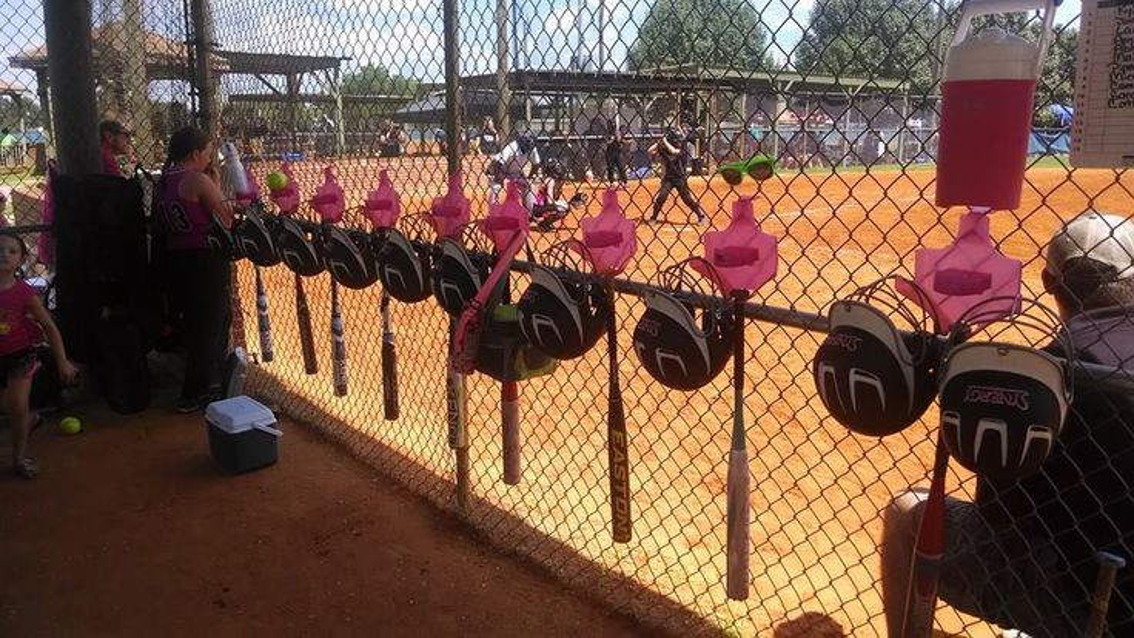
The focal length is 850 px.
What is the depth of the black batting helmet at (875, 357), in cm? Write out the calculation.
Opposite edges: (882, 278), (882, 437)
True size: about 30.6 cm
Size in pixels = 437 - 278 = 159 px
Distance = focal length * true size / size in pixels = 850 * 30.6 / 159 = 163.6 cm
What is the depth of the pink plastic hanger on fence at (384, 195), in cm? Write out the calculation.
Opposite edges: (383, 168), (378, 230)
True size: about 23.3 cm
Size in pixels = sqrt((383 - 378)^2 + (230 - 168)^2) = 62 px
Distance = focal length * true size / size in pixels = 850 * 23.3 / 62 = 319.4 cm
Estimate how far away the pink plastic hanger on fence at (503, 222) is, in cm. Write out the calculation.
Opposite edges: (511, 180), (498, 254)
True size: about 23.5 cm
Size in pixels = sqrt((511 - 498)^2 + (254 - 180)^2) = 75 px
Distance = focal length * true size / size in pixels = 850 * 23.5 / 75 = 266.3 cm
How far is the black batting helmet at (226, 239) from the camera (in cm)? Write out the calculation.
Opposite edges: (208, 233), (245, 254)
True size: about 22.3 cm
Size in pixels = sqrt((245 - 208)^2 + (254 - 233)^2) = 43 px
Distance = focal length * true size / size in pixels = 850 * 22.3 / 43 = 440.8 cm
